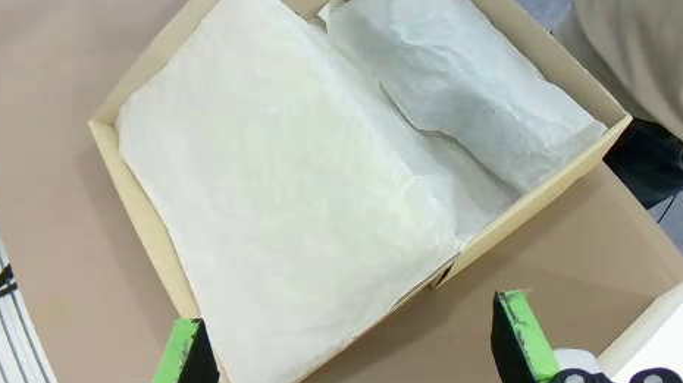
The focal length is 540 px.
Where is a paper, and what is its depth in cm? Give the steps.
Position in the image: (463, 84)
Edges: (413, 125), (500, 33)
Span in the image = √((500 - 413)² + (125 - 33)²) = 127 px
True span ≈ 11.7 cm
Distance from the camera = focal length · true span / span in the image = 540 · 11.7 / 127 = 49.7 cm
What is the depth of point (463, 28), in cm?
48.3
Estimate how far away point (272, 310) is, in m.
0.39
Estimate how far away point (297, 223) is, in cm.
38.8
